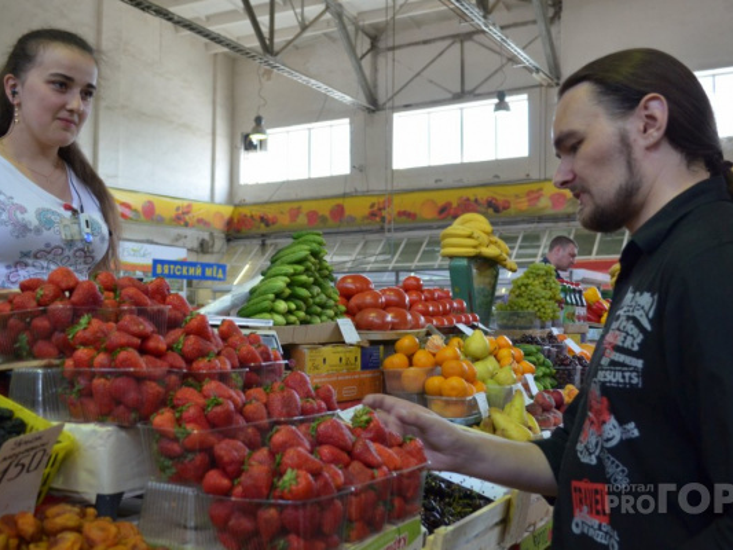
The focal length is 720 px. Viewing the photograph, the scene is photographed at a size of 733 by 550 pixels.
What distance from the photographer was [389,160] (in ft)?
53.3

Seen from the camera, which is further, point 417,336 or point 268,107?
point 268,107

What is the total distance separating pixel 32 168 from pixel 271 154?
1620 centimetres

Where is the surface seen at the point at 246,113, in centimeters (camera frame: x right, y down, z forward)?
(-307, -414, 1836)

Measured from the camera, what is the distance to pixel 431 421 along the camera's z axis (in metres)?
1.83

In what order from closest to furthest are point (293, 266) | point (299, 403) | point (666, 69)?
1. point (666, 69)
2. point (299, 403)
3. point (293, 266)

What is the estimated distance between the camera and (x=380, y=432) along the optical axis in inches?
68.3

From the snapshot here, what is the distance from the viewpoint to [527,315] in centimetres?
445

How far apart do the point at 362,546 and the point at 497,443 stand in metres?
0.47

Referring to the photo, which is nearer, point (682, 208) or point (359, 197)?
point (682, 208)

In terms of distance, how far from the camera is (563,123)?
4.79 feet

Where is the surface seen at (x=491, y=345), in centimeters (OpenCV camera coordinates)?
(62, 35, 359)

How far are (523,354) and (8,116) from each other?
9.08 ft

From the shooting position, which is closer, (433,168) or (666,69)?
(666,69)

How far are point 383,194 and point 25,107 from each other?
556 inches

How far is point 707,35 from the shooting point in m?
13.3

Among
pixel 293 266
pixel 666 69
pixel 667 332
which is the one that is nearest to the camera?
pixel 667 332

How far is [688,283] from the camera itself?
110cm

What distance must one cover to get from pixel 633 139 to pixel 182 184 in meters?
16.7

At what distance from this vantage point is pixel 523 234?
47.3ft

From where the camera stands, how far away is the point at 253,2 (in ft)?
50.2

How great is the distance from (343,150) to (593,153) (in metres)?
15.9

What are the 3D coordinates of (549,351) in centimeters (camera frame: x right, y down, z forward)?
(107, 45, 421)
